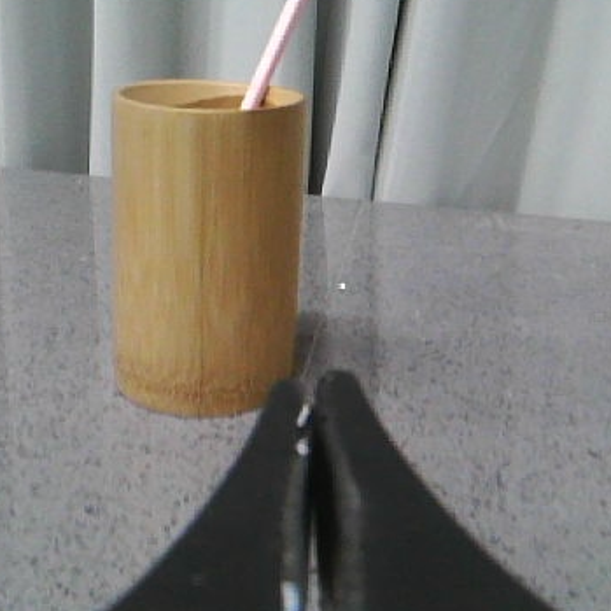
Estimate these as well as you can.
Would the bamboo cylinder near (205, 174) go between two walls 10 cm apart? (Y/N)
Y

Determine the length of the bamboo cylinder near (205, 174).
Around 148 mm long.

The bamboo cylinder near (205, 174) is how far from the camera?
I'd say 322 mm.

